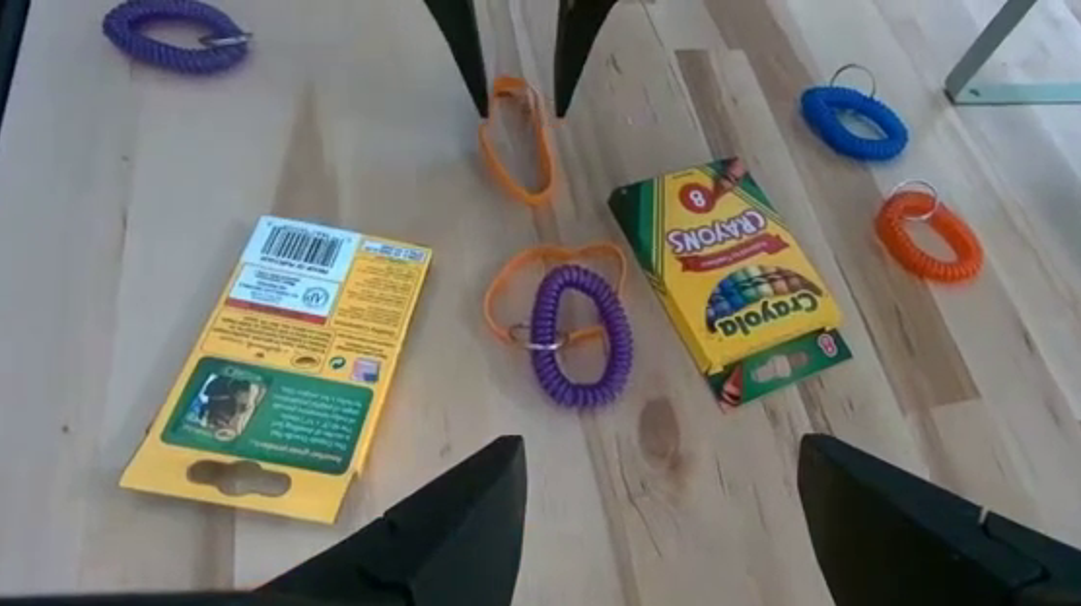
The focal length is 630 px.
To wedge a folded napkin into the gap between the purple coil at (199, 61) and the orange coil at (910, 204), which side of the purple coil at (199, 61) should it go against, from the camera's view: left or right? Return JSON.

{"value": "right"}

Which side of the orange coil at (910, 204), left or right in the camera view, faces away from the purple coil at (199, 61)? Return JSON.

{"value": "right"}

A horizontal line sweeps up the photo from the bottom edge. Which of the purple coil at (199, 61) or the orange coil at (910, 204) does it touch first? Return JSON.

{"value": "the orange coil"}

